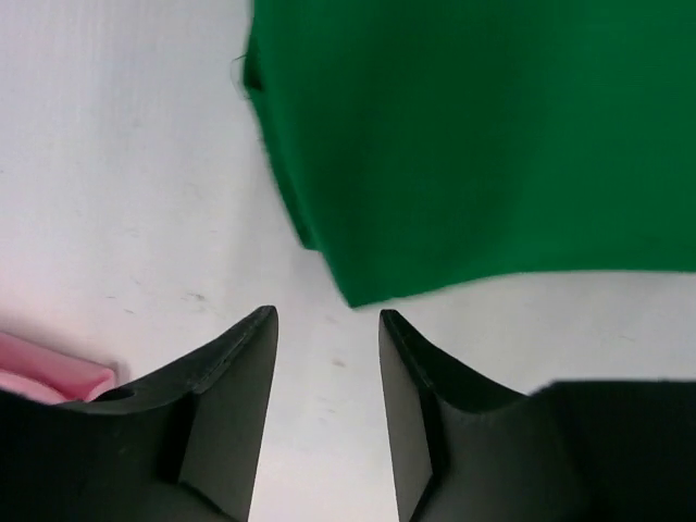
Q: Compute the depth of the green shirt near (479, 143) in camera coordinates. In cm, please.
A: Roughly 16.3 cm.
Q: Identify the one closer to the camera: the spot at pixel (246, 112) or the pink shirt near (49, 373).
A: The spot at pixel (246, 112) is in front.
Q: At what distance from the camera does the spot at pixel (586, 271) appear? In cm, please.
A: It's about 20.2 cm away.
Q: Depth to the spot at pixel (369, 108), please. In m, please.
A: Approximately 0.155 m.
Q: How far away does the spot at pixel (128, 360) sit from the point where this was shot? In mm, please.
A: Around 255 mm.
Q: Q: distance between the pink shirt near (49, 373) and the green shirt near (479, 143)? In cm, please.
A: It comes to 25.7 cm.
